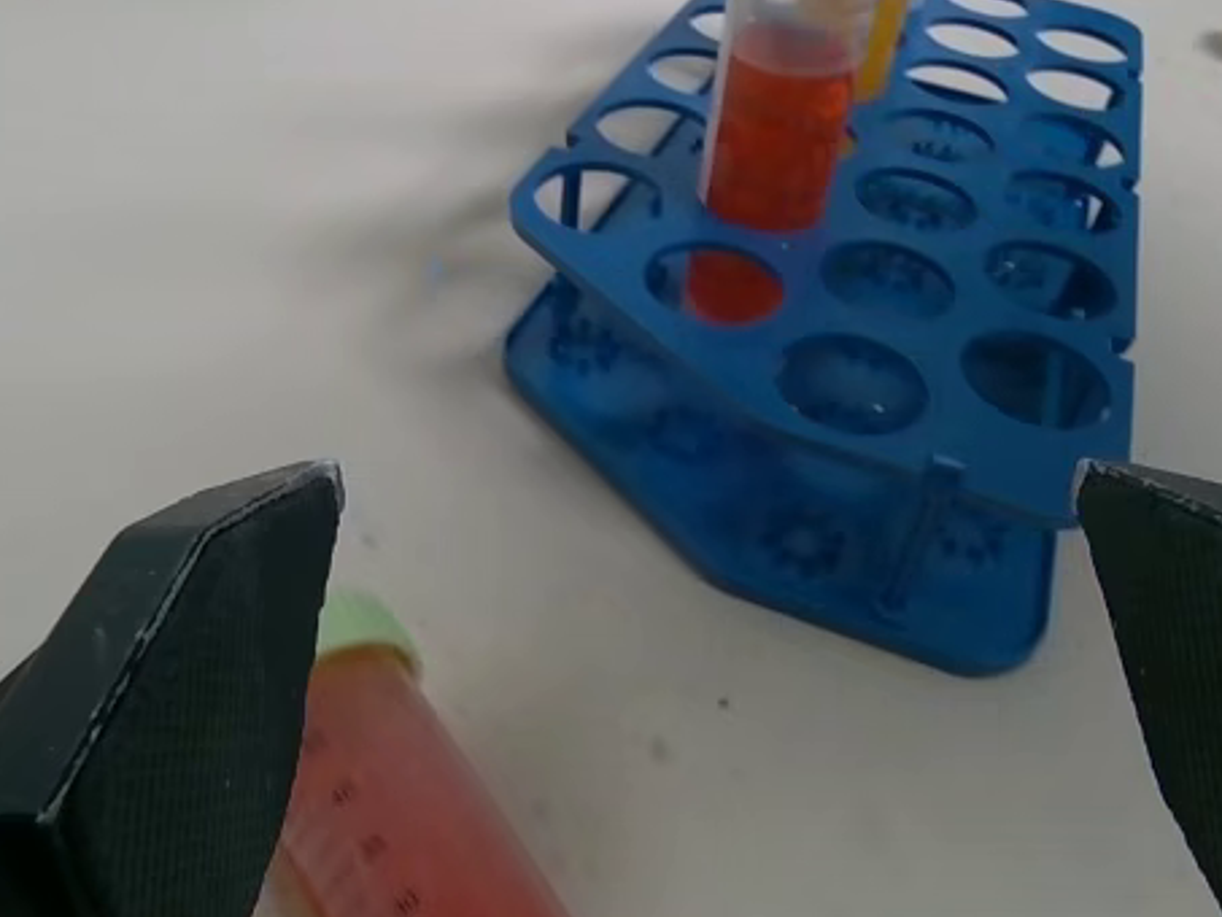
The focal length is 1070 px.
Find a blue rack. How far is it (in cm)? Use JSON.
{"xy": [859, 457], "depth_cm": 18.1}
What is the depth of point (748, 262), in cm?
22.2
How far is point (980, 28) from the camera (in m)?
0.324
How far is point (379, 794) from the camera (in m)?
0.153
